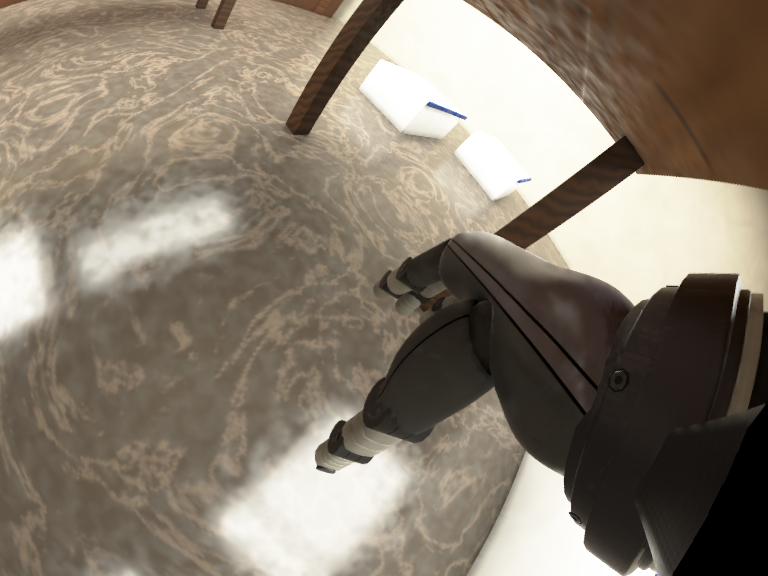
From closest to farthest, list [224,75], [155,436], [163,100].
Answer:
1. [155,436]
2. [163,100]
3. [224,75]

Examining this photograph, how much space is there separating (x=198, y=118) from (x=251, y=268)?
2.146ft

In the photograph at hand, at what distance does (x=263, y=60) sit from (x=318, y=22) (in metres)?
2.25

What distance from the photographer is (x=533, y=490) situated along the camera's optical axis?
2.374 feet

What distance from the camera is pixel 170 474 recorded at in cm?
35.1

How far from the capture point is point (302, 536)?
1.399 ft

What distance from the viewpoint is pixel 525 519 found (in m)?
0.63

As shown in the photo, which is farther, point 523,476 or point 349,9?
point 349,9

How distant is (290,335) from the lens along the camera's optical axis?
2.139 feet

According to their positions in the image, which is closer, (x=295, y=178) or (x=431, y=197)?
(x=295, y=178)

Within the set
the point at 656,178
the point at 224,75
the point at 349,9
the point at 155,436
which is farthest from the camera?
the point at 349,9

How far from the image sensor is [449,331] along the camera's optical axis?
7.7 centimetres

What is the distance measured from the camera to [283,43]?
58.68 inches

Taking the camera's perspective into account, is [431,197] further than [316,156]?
Yes

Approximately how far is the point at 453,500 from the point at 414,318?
589 mm

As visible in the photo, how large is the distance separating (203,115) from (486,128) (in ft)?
9.76

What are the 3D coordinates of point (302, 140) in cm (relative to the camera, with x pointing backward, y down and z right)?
(-103.4, -59.5, -32.9)

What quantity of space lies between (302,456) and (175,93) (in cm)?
129.9

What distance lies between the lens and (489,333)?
0.07m

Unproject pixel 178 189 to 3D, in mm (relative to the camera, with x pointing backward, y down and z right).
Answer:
(-621, -268, -560)

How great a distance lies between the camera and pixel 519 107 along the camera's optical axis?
2.49 meters

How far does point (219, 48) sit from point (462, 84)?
2.71 m

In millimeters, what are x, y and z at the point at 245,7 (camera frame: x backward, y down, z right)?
(-1593, -2664, -1315)
